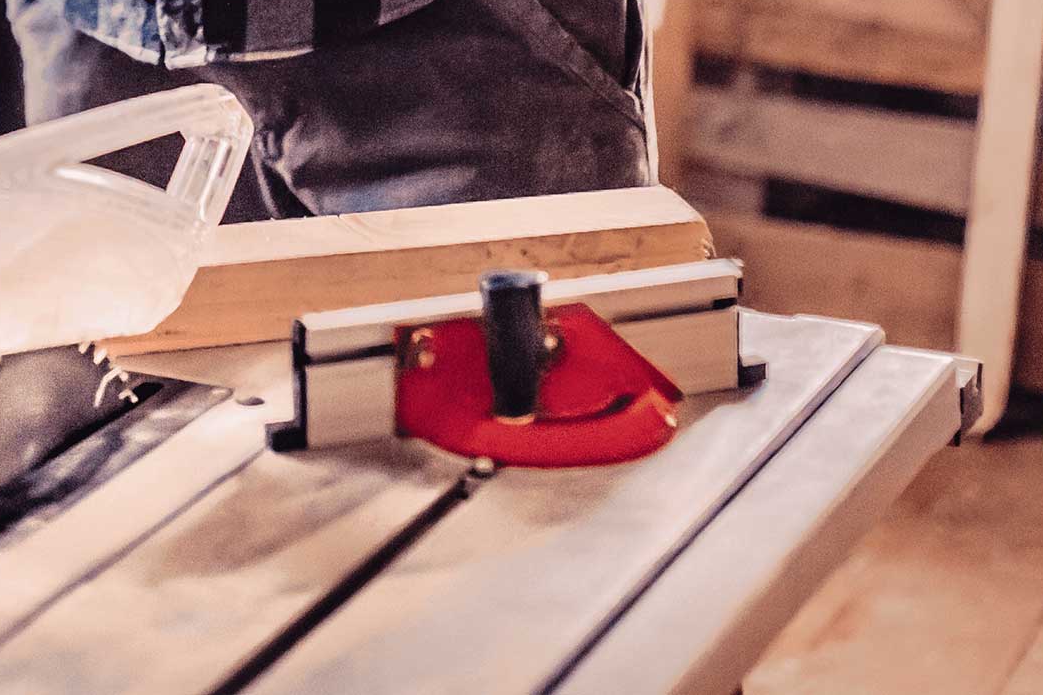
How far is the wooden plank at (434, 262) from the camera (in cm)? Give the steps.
Endpoints: (179, 304), (714, 247)
True size ≈ 30.8 cm
Size in the image = sqrt((714 - 179)^2 + (304 - 247)^2) = 538 px
Focal length ≈ 2100 px
Depth = focal length * true size / size in the image = 2100 * 30.8 / 538 = 120.2 cm
